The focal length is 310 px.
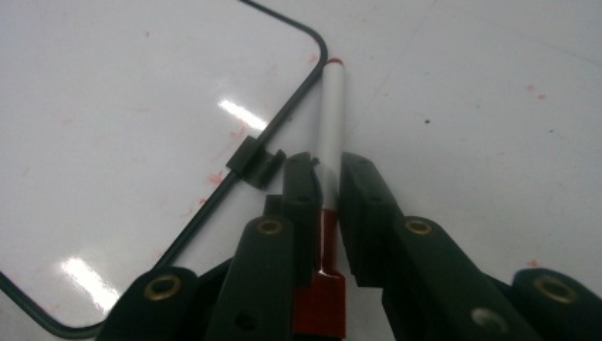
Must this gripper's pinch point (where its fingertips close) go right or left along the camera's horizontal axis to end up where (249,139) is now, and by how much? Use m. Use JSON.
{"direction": "left", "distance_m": 0.030}

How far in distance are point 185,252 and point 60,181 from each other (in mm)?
61

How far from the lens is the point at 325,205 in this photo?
10.0 centimetres

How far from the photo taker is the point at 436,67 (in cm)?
15.1

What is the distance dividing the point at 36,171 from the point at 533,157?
0.210 metres

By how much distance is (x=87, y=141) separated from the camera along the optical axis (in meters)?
0.131

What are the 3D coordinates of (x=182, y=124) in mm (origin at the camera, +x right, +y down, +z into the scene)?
(-52, -20, 135)

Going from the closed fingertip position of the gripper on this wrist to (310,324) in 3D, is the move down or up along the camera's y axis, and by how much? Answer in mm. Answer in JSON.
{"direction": "down", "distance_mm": 35}

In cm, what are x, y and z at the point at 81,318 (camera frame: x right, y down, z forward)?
(-7.5, 5.1, 10.6)

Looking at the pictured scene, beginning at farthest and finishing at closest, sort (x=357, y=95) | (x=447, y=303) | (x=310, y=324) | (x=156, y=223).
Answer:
1. (x=357, y=95)
2. (x=156, y=223)
3. (x=310, y=324)
4. (x=447, y=303)

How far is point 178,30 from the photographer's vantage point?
156 millimetres

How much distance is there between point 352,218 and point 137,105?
11.2 centimetres

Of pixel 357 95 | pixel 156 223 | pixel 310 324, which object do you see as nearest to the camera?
pixel 310 324

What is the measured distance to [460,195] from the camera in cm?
12.6

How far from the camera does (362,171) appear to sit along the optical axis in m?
0.094

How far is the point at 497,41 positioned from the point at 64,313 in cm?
22.3

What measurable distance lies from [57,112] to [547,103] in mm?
224

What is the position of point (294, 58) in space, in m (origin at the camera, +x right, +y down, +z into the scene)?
(-0.003, -0.054, 0.150)

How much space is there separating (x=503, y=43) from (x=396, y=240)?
14.7cm

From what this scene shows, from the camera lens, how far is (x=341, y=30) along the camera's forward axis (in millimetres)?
159

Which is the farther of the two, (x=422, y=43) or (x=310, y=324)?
(x=422, y=43)

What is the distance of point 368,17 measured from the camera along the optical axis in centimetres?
16.3

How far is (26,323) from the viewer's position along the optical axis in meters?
0.105

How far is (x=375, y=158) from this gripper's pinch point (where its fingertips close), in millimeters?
32

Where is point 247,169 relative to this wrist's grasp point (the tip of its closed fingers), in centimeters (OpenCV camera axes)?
(-3.0, -0.7, 1.4)

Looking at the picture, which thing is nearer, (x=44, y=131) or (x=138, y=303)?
(x=138, y=303)

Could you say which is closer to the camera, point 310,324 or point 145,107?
point 310,324
